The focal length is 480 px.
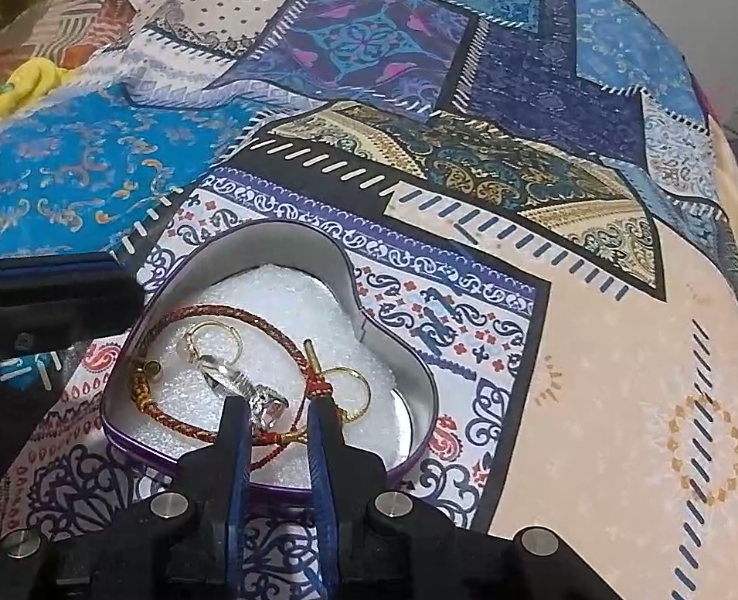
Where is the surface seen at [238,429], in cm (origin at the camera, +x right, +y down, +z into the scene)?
(-2.9, 2.9, 10.2)

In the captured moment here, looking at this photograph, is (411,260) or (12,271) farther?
(411,260)

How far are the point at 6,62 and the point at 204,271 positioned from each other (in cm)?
99.5

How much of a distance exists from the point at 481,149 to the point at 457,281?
116 mm

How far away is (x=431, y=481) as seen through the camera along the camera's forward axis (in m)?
0.161

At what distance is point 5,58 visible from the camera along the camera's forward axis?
0.700m

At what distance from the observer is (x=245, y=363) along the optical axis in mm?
149

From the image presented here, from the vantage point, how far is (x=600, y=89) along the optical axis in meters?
0.461

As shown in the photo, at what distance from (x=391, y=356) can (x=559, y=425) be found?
0.080 metres

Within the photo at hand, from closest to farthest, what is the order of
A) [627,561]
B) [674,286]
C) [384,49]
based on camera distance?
[627,561] → [674,286] → [384,49]

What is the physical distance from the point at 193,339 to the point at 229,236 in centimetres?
3.9

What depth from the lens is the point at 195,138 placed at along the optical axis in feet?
0.917

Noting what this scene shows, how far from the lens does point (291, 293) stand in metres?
0.172

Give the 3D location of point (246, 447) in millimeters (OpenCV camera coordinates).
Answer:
(-26, 32, 98)

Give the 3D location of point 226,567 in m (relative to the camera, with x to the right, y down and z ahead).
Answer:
(-0.021, 0.044, 0.066)

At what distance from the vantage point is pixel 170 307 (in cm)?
14.9

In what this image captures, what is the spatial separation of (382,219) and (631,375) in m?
0.139

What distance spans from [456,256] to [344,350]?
0.080m

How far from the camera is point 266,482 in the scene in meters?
0.133

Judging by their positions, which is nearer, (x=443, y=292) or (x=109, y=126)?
(x=443, y=292)

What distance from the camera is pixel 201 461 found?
90 millimetres

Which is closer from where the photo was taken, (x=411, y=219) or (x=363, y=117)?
(x=411, y=219)

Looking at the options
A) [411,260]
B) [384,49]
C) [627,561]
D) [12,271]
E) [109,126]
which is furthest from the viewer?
[384,49]
